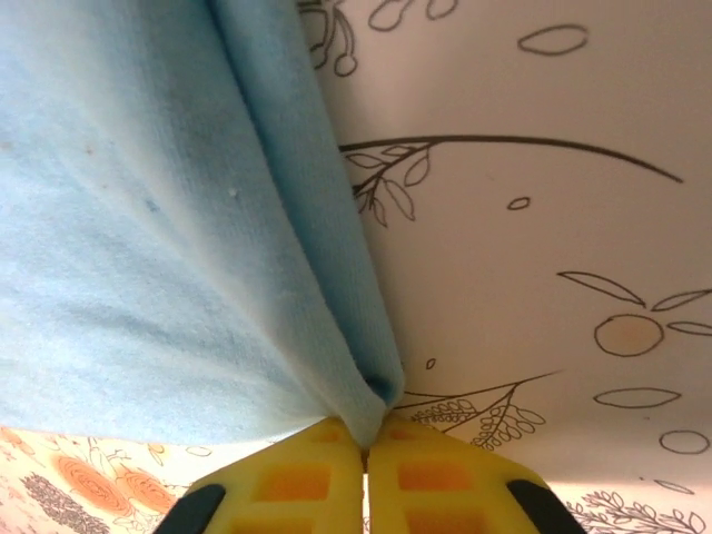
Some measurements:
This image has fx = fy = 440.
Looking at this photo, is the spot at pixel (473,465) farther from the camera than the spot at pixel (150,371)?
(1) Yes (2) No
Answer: (2)
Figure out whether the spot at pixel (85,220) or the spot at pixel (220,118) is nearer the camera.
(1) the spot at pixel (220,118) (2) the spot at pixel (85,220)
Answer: (1)
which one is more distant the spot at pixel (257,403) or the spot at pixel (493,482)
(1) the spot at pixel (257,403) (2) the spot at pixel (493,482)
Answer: (1)
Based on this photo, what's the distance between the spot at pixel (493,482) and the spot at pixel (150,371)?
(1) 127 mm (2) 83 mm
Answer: (2)
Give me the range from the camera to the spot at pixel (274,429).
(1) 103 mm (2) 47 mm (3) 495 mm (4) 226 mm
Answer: (1)
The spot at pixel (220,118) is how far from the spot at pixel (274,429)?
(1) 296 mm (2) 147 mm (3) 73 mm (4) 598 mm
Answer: (3)
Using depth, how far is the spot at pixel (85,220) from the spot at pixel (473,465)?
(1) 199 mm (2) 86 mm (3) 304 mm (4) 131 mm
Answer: (2)
